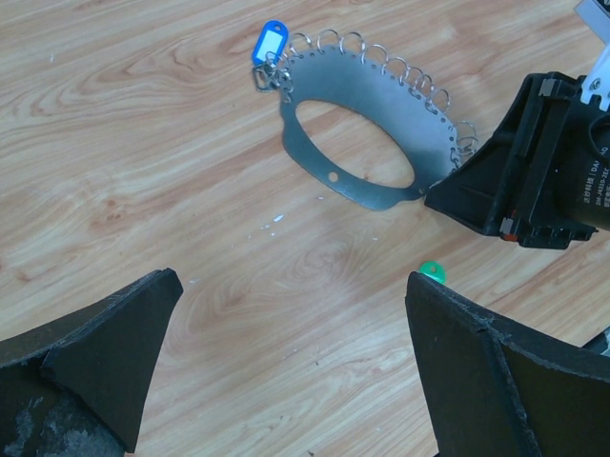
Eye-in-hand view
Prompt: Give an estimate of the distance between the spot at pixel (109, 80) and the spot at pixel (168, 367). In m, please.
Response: 0.225 metres.

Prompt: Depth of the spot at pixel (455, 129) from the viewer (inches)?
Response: 14.3 inches.

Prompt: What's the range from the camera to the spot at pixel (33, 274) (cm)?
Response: 28.0 centimetres.

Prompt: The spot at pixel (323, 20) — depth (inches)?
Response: 14.4 inches.

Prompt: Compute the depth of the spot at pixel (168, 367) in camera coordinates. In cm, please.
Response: 28.3 centimetres.

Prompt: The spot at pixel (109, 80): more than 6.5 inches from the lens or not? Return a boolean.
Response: True

